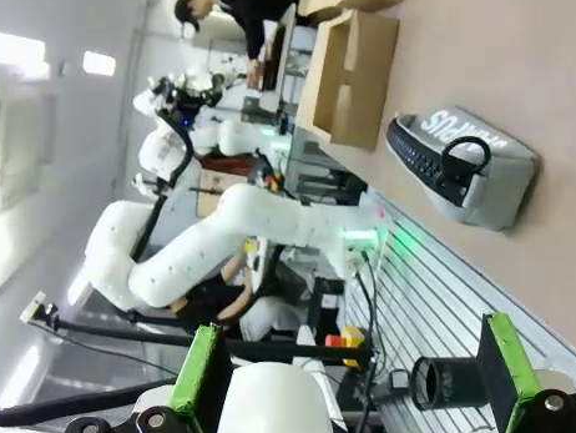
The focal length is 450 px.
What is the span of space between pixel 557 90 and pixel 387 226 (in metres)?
0.722

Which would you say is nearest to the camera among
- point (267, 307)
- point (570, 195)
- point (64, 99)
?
point (570, 195)

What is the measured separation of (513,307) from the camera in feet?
1.819

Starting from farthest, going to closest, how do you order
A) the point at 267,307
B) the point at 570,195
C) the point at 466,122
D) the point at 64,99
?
the point at 64,99 → the point at 267,307 → the point at 466,122 → the point at 570,195

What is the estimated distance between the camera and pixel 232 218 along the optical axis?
40.16 inches

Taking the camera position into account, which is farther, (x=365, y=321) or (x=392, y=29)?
(x=365, y=321)

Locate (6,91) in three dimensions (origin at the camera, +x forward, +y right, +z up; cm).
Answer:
(268.1, -198.4, 85.8)

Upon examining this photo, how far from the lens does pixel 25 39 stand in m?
2.788

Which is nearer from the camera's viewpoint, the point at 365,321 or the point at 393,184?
the point at 393,184

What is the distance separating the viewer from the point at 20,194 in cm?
309.2

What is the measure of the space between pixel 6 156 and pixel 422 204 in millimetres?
3154

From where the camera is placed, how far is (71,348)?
4.049 m

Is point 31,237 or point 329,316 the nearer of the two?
point 329,316

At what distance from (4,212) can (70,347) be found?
1.804 metres

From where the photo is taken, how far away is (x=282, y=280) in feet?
10.512

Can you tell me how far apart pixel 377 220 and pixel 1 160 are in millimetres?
2815

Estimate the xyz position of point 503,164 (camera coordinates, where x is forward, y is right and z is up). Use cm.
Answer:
(35.4, 18.2, 4.5)

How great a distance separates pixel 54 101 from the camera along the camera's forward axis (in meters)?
3.505

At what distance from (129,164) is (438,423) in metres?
5.839

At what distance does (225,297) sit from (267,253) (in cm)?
64.6

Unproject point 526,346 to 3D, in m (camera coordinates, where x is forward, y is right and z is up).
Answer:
(0.507, 0.302, -0.167)

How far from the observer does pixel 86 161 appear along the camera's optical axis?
178.26 inches

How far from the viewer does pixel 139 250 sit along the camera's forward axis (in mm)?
1112
